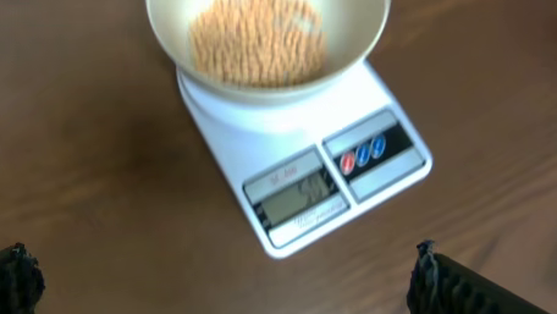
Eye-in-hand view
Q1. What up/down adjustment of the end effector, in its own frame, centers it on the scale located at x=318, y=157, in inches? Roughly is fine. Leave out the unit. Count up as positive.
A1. -3

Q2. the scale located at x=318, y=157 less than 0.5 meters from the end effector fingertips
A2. Yes.

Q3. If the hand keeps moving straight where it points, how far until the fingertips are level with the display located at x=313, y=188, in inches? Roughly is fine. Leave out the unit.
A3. 7

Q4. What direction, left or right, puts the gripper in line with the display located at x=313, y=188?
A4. right

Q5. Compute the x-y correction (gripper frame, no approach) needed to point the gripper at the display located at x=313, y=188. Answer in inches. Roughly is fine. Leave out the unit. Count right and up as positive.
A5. (3, -4)

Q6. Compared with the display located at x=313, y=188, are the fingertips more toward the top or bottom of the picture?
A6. Bottom.

